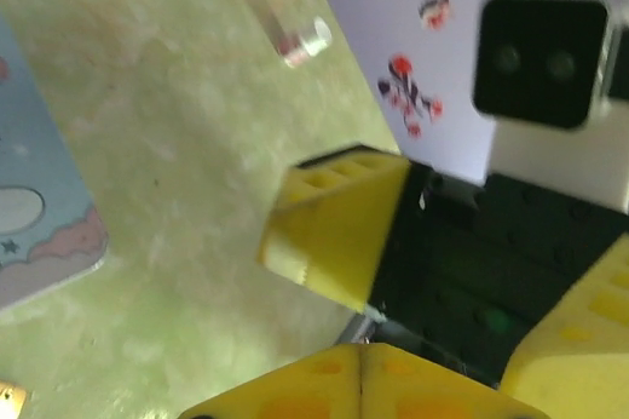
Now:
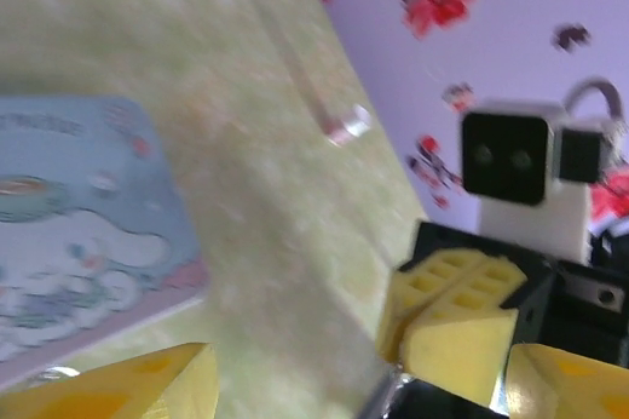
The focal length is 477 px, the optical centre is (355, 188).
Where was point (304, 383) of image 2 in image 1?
[252, 340]
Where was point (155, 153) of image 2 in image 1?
[21, 77]
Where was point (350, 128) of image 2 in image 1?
[309, 46]
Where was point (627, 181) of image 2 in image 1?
hidden
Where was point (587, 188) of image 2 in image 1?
moved
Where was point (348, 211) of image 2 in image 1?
[306, 143]
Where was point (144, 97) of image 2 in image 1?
[31, 2]
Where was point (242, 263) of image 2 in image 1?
[173, 209]
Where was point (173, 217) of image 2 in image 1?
[52, 164]
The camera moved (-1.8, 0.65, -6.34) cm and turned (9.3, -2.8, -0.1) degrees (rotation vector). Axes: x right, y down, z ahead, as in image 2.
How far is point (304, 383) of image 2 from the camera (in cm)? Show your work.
In image 1: (252, 340)
Lens distortion: small
With the camera's turn undone = (252, 340) rotated by (-9.3, 2.8, 0.1) degrees = (270, 429)
Shift in y = 429 - 383 = 46 px
Pixels from centre = 429 - 188 = 241 px
Depth = (focal length * move down - pixels from centre * move ahead) / shift = (477 * 0.65 - 241 * (-6.34)) / 46 = (310.05 - (-1527.94)) / 46 = 1837.99 / 46 = 40.0 cm
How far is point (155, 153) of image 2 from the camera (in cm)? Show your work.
In image 1: (21, 77)
Lens distortion: small
With the camera's turn undone = (21, 77) rotated by (-9.3, 2.8, 0.1) degrees = (62, 158)
Shift in x = 62 - 155 = -93 px
Pixels from centre = 62 - 355 = -293 px
Depth = (focal length * move right - pixels from centre * move ahead) / shift = (477 * (-1.8) - (-293) * (-6.34)) / (-93) = (-858.6 - 1857.62) / (-93) = -2716.22 / (-93) = 29.2 cm
